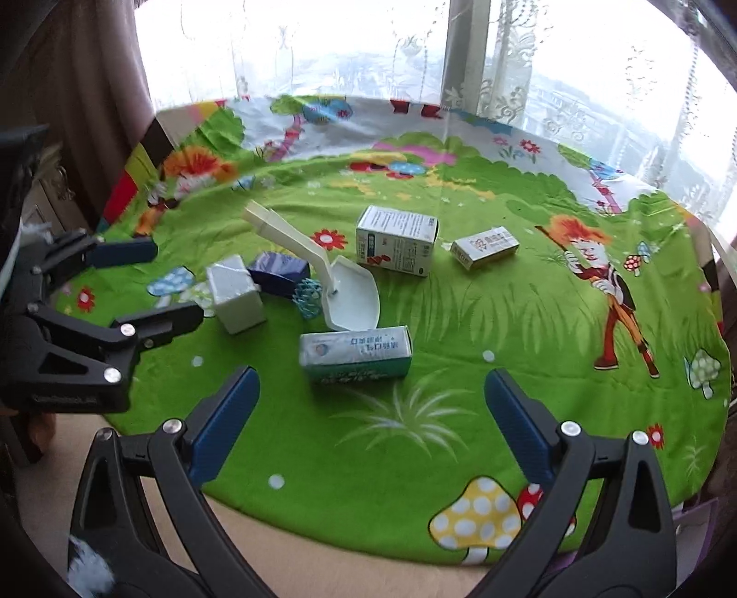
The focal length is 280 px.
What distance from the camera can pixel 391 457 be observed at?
15.5cm

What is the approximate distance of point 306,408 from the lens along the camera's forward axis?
176 mm

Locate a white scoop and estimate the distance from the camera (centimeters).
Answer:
[323,272], 19.1 centimeters

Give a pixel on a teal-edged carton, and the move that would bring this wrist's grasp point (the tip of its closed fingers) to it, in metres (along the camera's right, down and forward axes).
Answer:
(355, 354), offset (-0.011, 0.005, 0.040)

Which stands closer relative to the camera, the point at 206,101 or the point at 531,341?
the point at 531,341

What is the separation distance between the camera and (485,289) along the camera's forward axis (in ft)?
0.81

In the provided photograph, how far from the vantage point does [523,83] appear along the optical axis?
379 millimetres

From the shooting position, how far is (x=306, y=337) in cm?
17.6

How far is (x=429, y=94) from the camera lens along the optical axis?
461mm

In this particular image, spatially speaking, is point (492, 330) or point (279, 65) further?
point (279, 65)

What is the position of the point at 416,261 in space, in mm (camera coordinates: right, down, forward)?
(38, -22, 243)

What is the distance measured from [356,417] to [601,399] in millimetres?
208

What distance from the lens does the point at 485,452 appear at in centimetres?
15.5

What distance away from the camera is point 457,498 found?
13.5 centimetres

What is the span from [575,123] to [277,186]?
57.3cm

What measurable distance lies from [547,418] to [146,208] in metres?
0.47

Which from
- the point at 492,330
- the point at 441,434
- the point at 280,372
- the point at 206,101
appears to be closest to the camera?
the point at 441,434

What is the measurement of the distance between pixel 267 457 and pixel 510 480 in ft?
0.53

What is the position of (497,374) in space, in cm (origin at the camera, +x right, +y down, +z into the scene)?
(4.9, 3.4, 9.9)
